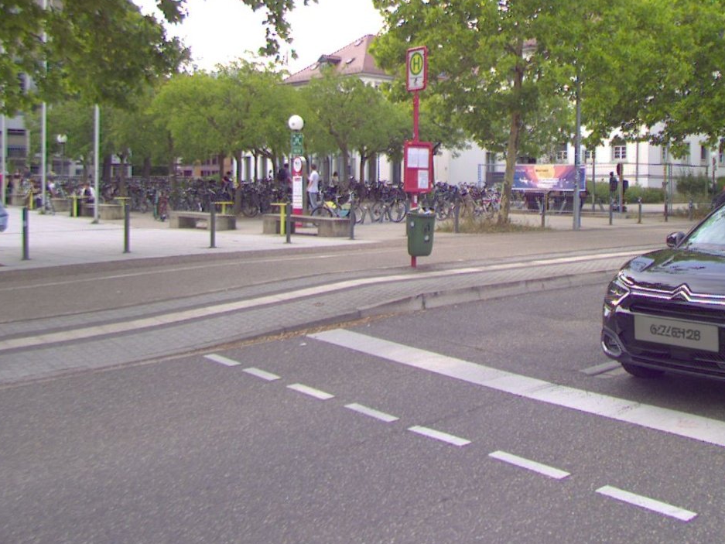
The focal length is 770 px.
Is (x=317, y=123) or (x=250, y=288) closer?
(x=250, y=288)

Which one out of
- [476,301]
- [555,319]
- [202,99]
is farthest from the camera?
[202,99]

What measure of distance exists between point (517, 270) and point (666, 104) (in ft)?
54.8

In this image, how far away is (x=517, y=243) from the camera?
15.3 m

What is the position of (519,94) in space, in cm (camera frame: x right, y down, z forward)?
(405, -440, 1921)

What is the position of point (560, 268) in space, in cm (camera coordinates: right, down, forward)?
(307, -6, 1173)

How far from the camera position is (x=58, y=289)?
33.1ft

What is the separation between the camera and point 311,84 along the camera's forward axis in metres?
31.5

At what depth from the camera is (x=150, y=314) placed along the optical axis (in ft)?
28.8

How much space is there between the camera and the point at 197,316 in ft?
28.6

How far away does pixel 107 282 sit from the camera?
10444mm

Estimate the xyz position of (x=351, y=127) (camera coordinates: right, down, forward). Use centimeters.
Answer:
(-45, -647, 3542)

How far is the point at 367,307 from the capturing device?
29.1ft

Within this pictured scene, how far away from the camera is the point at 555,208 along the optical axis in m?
29.9

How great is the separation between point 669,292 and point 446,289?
14.6 ft

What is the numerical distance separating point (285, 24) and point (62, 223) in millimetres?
17557

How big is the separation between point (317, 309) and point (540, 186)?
75.8 feet

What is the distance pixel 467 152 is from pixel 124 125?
25.6 meters

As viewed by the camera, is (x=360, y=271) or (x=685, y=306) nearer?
(x=685, y=306)

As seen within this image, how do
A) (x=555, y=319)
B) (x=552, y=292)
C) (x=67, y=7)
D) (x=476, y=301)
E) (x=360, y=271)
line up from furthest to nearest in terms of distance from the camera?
(x=67, y=7)
(x=360, y=271)
(x=552, y=292)
(x=476, y=301)
(x=555, y=319)

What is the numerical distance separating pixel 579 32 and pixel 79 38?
10.3 m

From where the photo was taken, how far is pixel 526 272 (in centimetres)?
1115

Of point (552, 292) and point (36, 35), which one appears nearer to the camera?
point (552, 292)
